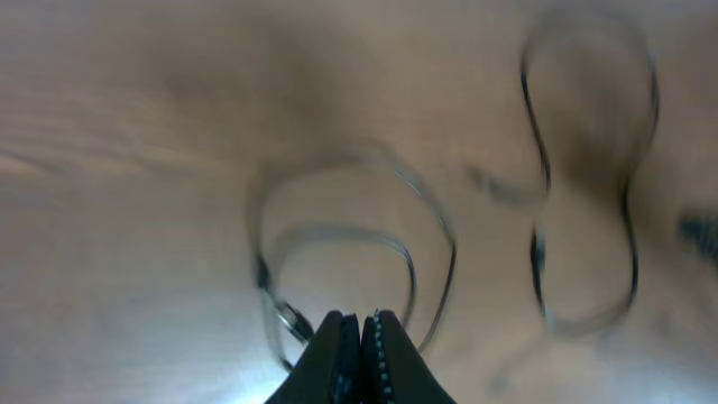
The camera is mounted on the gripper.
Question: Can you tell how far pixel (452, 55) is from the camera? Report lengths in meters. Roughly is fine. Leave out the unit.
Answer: 0.40

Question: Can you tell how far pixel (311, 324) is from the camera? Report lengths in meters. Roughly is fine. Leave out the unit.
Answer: 0.32

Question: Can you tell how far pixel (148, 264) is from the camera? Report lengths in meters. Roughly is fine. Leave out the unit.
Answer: 0.29

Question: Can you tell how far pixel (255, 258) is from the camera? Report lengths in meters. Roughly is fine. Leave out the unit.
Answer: 0.31

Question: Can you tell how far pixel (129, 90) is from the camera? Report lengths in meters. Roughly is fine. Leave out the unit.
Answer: 0.31

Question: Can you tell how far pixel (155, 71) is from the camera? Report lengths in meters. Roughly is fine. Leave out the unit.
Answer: 0.32

